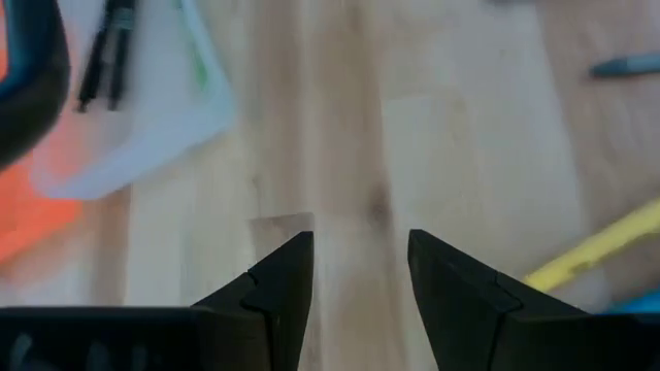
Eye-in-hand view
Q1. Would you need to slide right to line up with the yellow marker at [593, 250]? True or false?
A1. true

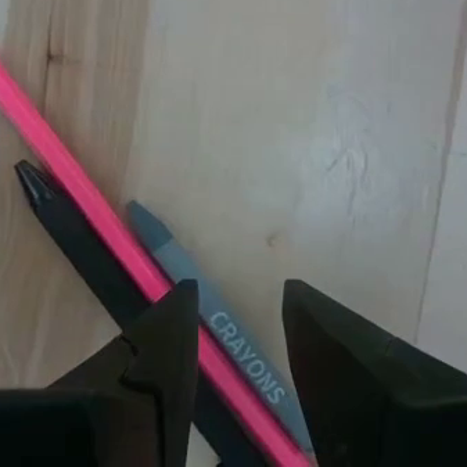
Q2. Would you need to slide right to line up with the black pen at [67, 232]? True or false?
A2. false

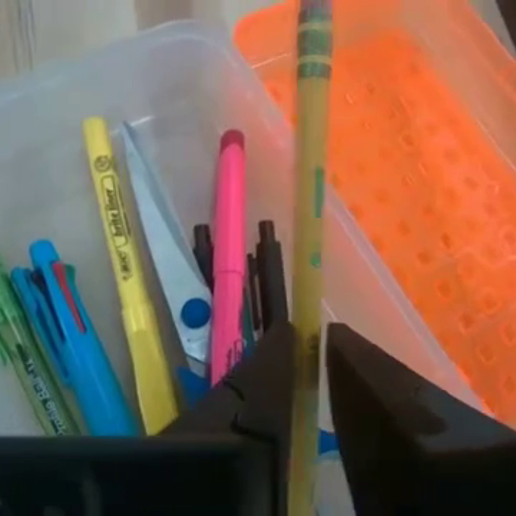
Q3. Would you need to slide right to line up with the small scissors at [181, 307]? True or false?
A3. false

